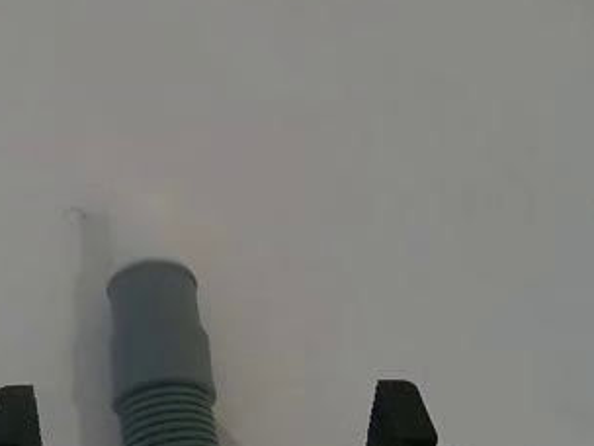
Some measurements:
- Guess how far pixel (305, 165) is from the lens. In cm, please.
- Depth: 28.0 cm.
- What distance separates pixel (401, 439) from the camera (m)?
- 0.153 m, roughly.
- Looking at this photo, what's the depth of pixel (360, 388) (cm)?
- 23.8 cm, roughly.
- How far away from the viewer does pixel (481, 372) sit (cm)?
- About 25.3 cm.
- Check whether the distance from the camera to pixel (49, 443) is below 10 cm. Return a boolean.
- False
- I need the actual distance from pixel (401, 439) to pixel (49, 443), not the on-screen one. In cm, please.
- 10.1 cm
